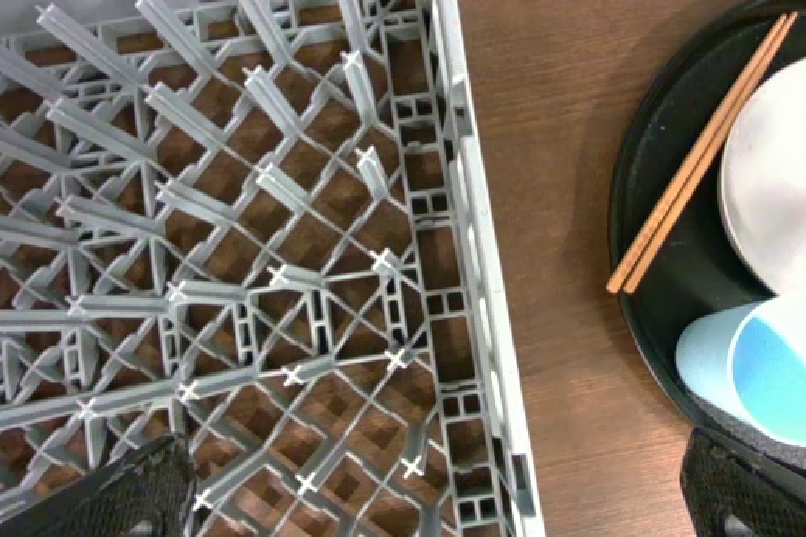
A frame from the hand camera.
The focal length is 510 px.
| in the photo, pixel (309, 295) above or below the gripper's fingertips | above |
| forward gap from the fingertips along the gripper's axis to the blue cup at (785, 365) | 17.9 cm |
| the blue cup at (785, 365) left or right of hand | right |
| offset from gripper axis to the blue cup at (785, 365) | right by 20.8 cm, down by 10.7 cm |
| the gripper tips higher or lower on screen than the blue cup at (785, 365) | lower |
